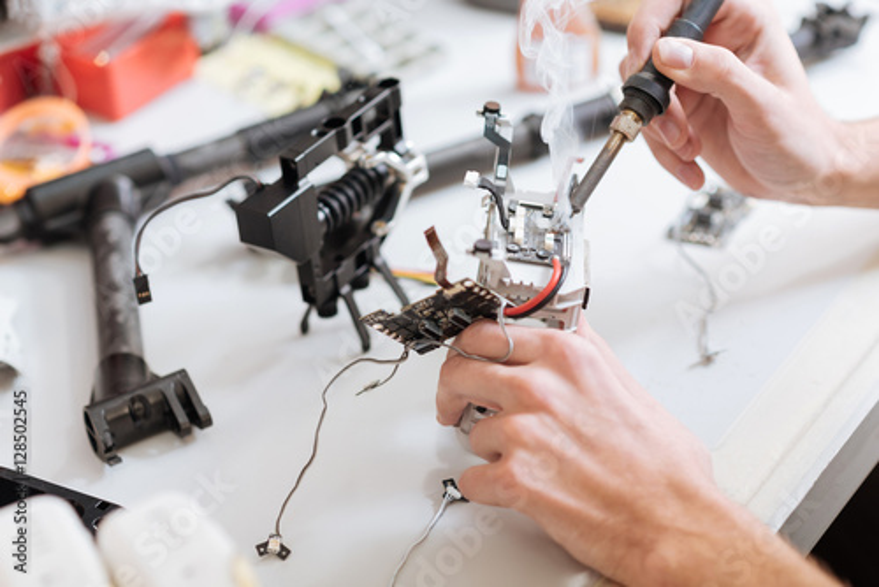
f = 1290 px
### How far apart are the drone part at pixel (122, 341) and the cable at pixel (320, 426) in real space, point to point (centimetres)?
About 13.0 centimetres.

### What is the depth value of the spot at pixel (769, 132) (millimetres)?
About 756 millimetres.

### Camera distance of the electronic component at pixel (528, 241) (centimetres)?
About 64.7 centimetres.

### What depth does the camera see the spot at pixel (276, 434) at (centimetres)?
About 69.7 centimetres.

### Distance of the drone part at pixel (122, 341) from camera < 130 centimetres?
Yes.

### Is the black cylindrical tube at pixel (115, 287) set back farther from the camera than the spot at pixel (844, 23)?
No.

